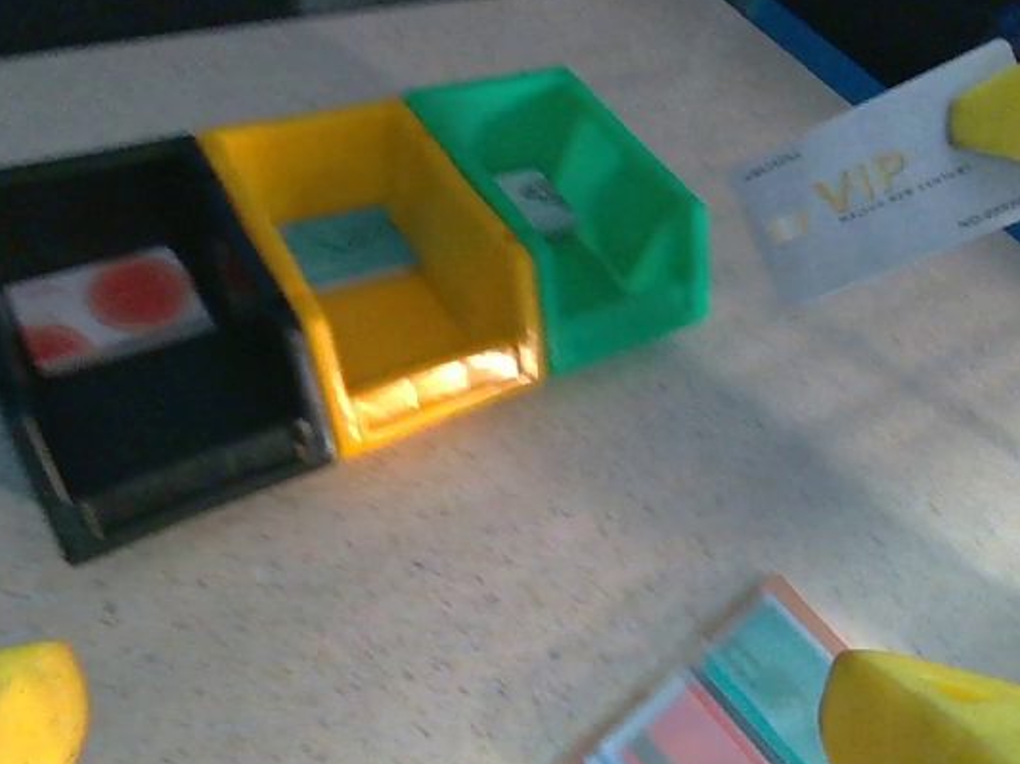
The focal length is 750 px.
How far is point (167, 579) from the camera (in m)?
0.330
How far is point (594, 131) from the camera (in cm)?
46.9
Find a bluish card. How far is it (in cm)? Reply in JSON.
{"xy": [349, 246], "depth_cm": 44.6}
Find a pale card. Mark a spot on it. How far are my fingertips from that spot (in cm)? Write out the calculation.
Where the fingertips would meet: pixel (450, 690), depth ~ 9.3 cm
Pale card: pixel (871, 198), depth ~ 24.6 cm
Ahead = object depth - fingertip depth = 24.6 - 9.3 = 15.3 cm
Right of the fingertips ~ 14.2 cm
Down from the fingertips ~ -10.7 cm
Distance = sqrt(ahead**2 + right**2 + down**2) = sqrt(15.3**2 + 14.2**2 + (-10.7)**2) = 23.5 cm
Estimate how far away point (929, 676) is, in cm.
8.0
